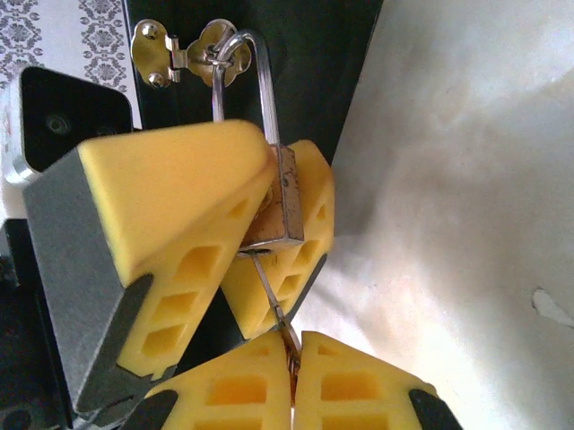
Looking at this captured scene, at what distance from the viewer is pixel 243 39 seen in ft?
0.357

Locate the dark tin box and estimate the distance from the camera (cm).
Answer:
[318,63], 13.8 cm

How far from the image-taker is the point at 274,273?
4.29 inches

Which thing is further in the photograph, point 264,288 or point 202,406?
point 264,288

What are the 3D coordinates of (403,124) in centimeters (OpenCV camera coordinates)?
(3.9, -3.2, 11.7)

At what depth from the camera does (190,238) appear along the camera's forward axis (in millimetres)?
69

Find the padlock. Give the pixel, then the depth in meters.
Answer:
(285, 210), 0.089 meters

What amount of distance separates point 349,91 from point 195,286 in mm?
107

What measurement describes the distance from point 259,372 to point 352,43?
0.397 feet

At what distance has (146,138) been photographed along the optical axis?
75 mm

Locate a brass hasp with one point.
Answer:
(179,52)

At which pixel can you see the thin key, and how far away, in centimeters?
(272, 300), 10.6 centimeters

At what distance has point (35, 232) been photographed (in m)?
0.086

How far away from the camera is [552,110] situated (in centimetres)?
6.9

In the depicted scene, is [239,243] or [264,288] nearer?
[239,243]

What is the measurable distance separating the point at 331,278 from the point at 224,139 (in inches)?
5.03

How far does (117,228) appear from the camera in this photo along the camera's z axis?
67mm

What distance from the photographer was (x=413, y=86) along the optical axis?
11.0 centimetres

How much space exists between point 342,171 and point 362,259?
43 mm

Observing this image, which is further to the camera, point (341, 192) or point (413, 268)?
point (341, 192)

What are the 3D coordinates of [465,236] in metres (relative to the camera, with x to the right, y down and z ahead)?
(0.048, 0.005, 0.094)
